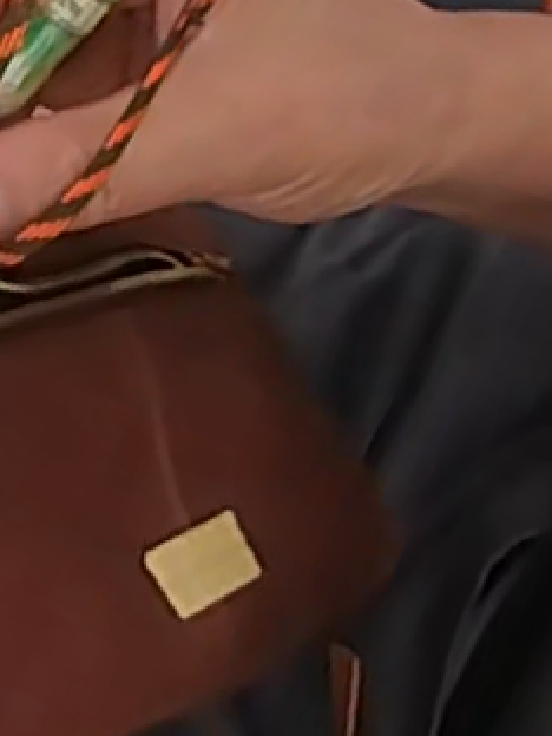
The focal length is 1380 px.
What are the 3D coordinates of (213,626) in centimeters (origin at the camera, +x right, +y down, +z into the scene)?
(-1.3, 5.3, 29.4)

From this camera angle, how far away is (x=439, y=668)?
40.6 centimetres

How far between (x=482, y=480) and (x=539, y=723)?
4.69 inches

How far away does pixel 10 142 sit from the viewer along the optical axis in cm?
22.4

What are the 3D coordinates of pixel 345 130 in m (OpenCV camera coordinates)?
(0.012, -0.042, 0.245)

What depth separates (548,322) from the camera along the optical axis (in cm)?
47.3

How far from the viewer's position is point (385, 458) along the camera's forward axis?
46.6cm

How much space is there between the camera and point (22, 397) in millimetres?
269

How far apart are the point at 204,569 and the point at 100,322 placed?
0.056 meters

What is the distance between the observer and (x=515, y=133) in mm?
286

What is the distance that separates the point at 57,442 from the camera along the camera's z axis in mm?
274

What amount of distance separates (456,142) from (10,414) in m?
0.102

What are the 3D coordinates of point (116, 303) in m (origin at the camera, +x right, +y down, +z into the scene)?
(-0.034, -0.014, 0.291)

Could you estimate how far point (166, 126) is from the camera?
0.751 feet

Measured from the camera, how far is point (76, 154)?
225 mm
